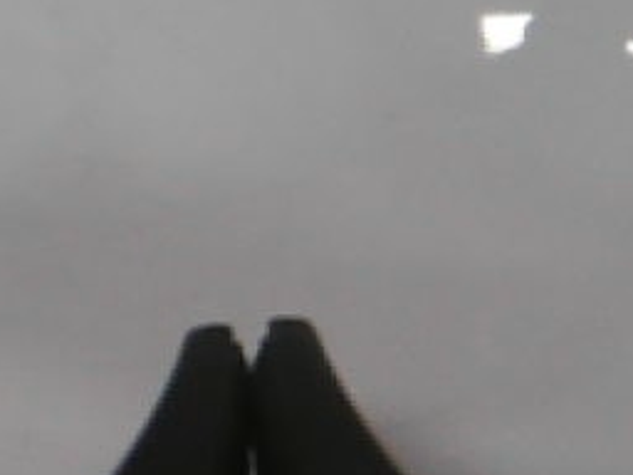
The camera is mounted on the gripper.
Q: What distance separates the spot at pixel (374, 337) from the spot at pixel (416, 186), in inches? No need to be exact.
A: 1 inch.
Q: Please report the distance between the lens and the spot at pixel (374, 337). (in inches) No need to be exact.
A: 7 inches.
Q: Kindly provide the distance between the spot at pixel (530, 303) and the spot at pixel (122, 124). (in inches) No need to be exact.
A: 3 inches.
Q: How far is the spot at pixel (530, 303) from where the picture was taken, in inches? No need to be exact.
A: 7 inches.
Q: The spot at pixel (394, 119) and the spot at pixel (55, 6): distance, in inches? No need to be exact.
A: 2 inches.
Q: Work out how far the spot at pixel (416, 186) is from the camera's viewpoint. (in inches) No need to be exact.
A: 7 inches.
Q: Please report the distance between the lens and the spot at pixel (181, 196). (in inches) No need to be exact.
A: 7 inches.
